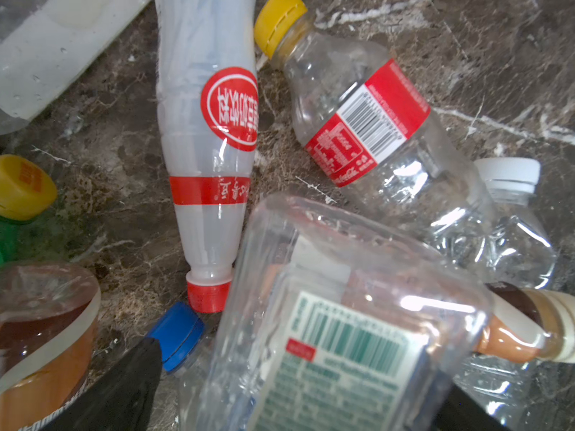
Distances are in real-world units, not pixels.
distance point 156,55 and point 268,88 Somewhere around 0.075 m.
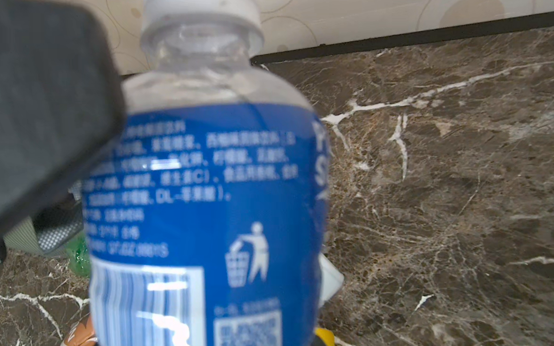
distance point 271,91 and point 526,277 Somewhere around 0.298 m.
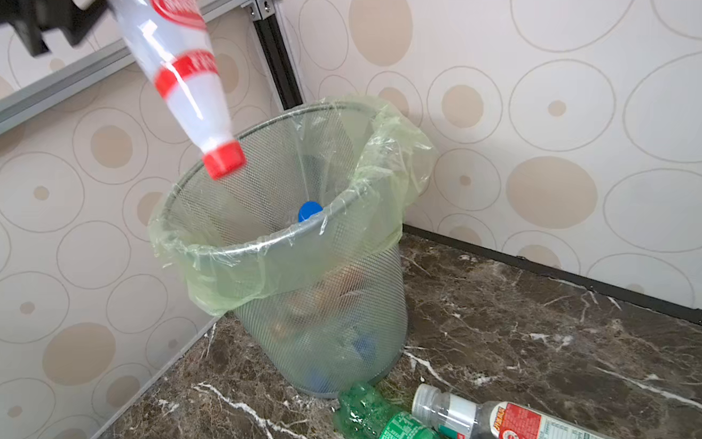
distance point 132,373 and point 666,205 Somewhere around 0.795 m.
